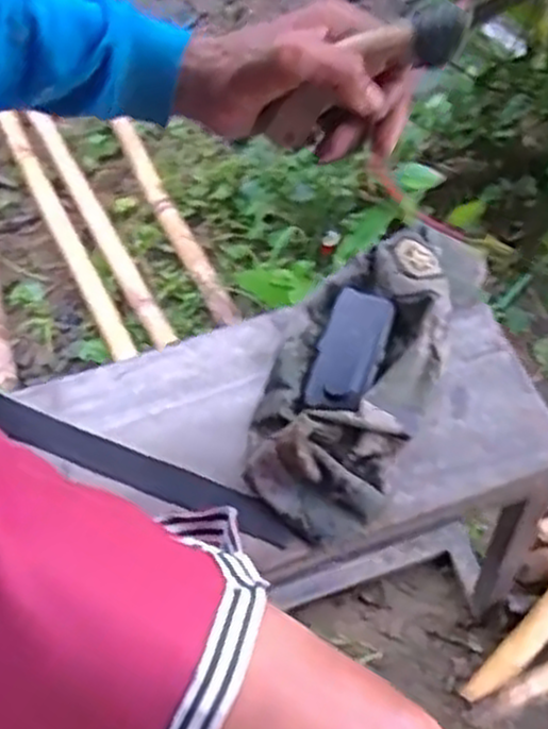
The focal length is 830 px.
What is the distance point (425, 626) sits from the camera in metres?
0.951

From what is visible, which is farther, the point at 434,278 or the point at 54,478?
the point at 434,278

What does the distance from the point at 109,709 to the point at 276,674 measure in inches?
3.47

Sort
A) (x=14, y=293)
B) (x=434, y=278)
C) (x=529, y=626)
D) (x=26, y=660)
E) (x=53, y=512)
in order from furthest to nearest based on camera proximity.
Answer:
(x=14, y=293) > (x=529, y=626) > (x=434, y=278) > (x=53, y=512) > (x=26, y=660)

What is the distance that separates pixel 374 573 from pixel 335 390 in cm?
43.5

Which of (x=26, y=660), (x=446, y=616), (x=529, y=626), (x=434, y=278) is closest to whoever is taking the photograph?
(x=26, y=660)

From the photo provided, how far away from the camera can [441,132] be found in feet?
4.123

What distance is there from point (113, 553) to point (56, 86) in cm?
26.6

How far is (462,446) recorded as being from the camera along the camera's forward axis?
23.48 inches

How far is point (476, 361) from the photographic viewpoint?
2.067ft

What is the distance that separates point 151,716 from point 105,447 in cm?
22.0

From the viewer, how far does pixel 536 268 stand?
120.0 cm

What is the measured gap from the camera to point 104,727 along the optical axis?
45.5 centimetres

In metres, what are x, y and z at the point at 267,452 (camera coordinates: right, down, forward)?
(-0.004, 0.059, 0.574)

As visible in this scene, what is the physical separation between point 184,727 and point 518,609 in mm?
532

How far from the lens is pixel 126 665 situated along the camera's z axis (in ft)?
1.494

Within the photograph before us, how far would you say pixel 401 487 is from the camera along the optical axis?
57.7 centimetres

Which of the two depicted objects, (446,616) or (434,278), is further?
(446,616)

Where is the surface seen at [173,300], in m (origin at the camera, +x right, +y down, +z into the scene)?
(-0.145, -0.095, 1.224)

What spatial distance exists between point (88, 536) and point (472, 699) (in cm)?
49.2

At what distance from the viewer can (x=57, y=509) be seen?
1.663 ft

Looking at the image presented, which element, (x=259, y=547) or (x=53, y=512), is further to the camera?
(x=259, y=547)

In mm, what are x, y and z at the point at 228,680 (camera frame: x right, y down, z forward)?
(-23, 166, 455)
